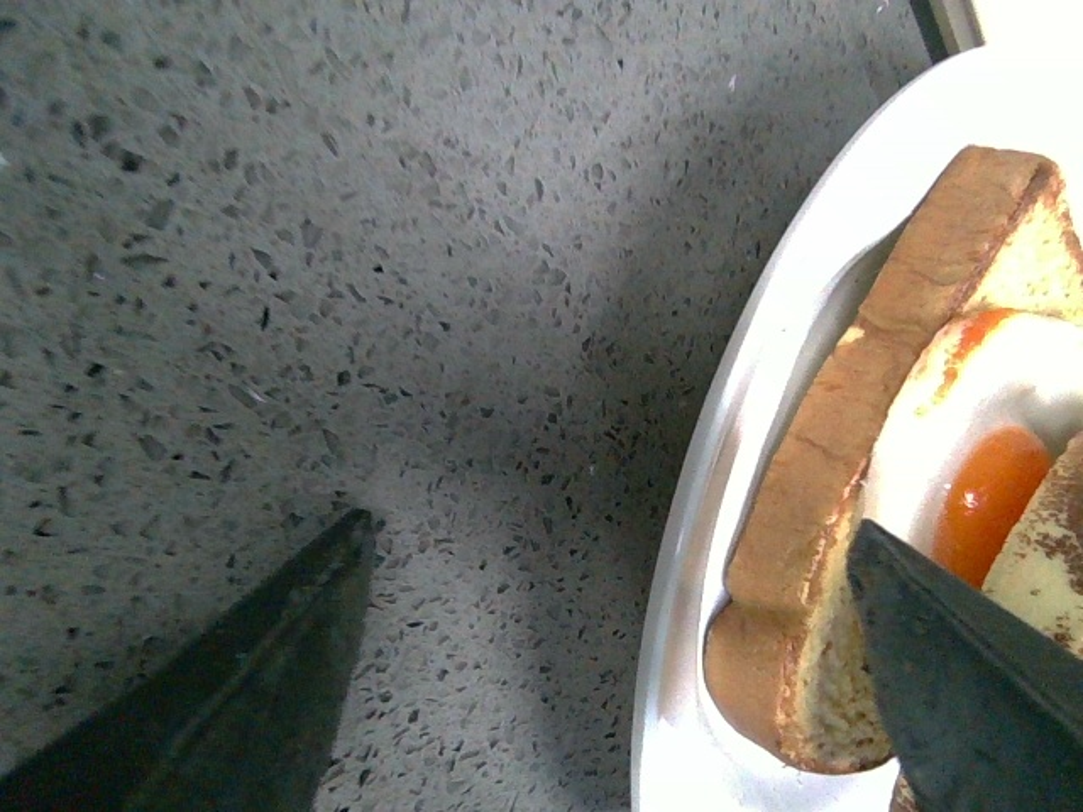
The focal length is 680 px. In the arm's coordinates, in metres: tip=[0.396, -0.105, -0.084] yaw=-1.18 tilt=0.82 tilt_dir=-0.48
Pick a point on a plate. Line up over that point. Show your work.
Plate: pixel (994, 93)
Where the gripper would land: (609, 538)
Error right in the image ≈ 0.077 m
Error up in the image ≈ 0.081 m
Image right, in the arm's axes = (cos(yaw), sin(yaw)) = (cos(-1.18), sin(-1.18)) = (0.381, -0.925)
Image up, in the arm's axes = (-sin(yaw), cos(yaw)) = (0.925, 0.381)
Move = error right × image right + error up × image up = 0.077 × (0.381, -0.925) + 0.081 × (0.925, 0.381) = (0.104, -0.040) m
New position = tip + move = (0.396, -0.105) + (0.104, -0.040) = (0.500, -0.145) m
Length of the move = √(0.104² + (-0.040)²) = 0.111 m
Lined up already (within 0.02 m)? 0.111 ≥ 0.02, so no
